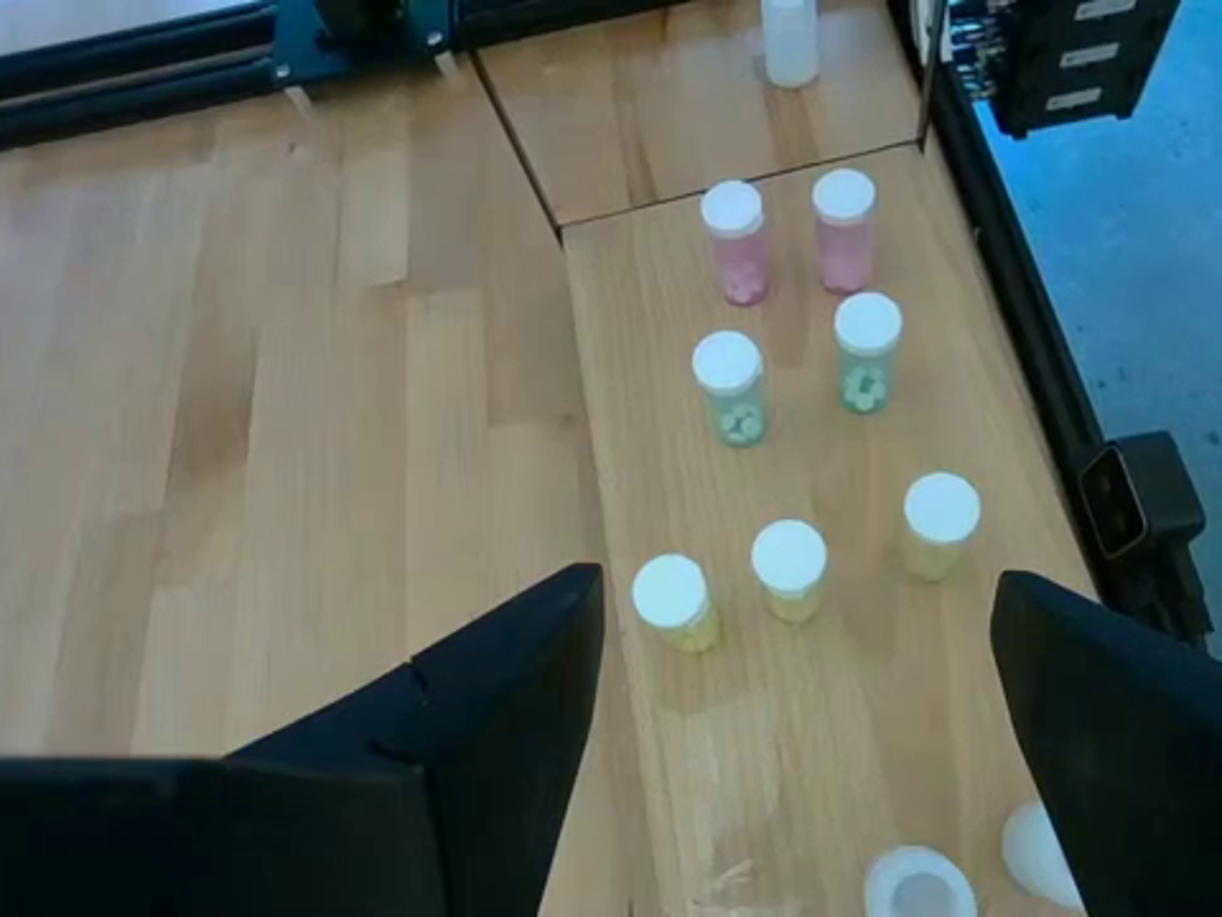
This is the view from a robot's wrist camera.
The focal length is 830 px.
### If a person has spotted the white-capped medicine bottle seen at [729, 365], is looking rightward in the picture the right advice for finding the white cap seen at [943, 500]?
yes

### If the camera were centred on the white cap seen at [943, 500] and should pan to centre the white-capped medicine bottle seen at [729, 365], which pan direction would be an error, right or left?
right

